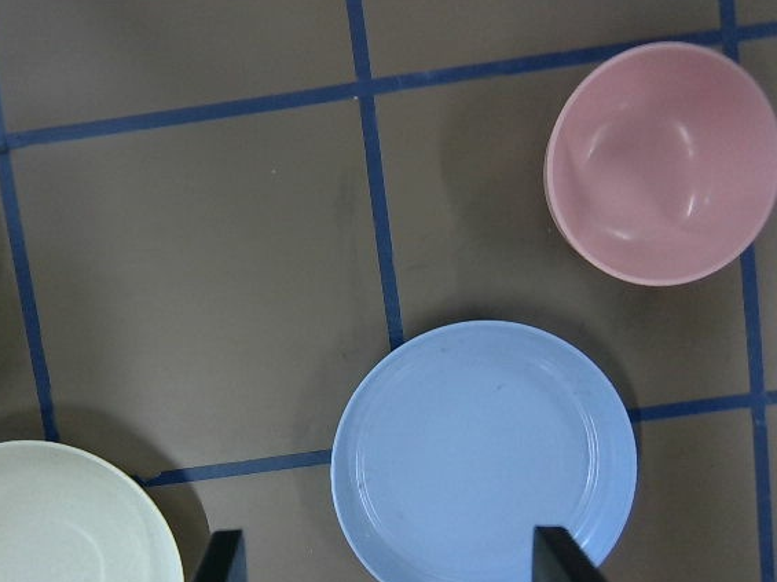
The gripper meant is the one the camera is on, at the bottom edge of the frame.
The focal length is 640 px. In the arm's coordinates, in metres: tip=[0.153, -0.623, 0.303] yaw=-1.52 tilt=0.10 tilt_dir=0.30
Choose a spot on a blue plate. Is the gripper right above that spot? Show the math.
Blue plate: pixel (486, 468)
Going straight down, the gripper lands at: (369, 410)
Error right in the picture ≈ 0.084 m
Error up in the picture ≈ -0.044 m
Picture right, in the arm's axes = (cos(yaw), sin(yaw)) = (cos(-1.52), sin(-1.52)) = (0.051, -0.999)
Picture up, in the arm's axes = (-sin(yaw), cos(yaw)) = (0.999, 0.051)
Move = error right × picture right + error up × picture up = 0.084 × (0.051, -0.999) + (-0.044) × (0.999, 0.051) = (-0.040, -0.086) m
New position = tip + move = (0.153, -0.623) + (-0.040, -0.086) = (0.113, -0.709) m
Length of the move = √((-0.040)² + (-0.086)²) = 0.095 m
Lined up (within 0.02 m)? 0.095 ≥ 0.02, so no
